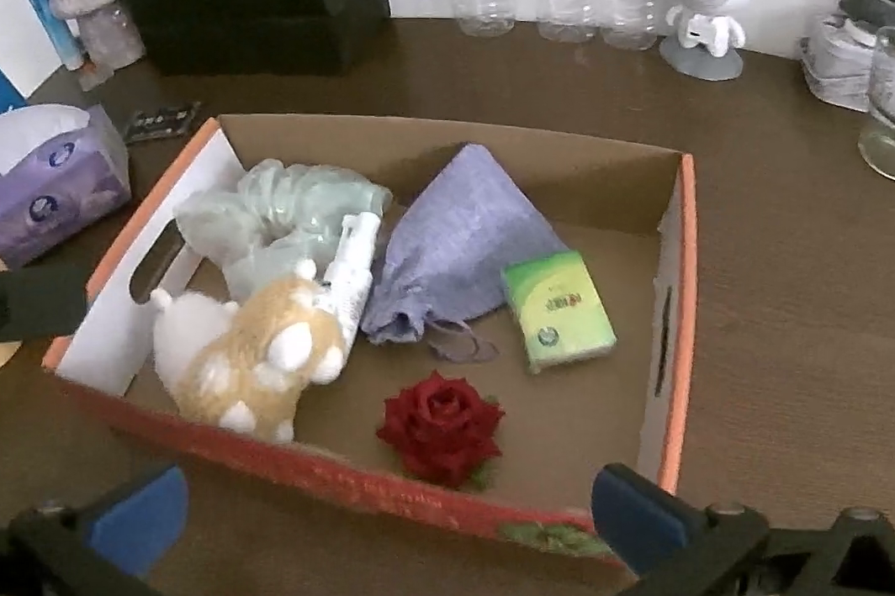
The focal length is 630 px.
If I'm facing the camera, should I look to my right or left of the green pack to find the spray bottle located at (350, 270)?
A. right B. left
A
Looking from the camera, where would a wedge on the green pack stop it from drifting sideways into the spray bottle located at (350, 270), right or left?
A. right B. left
B
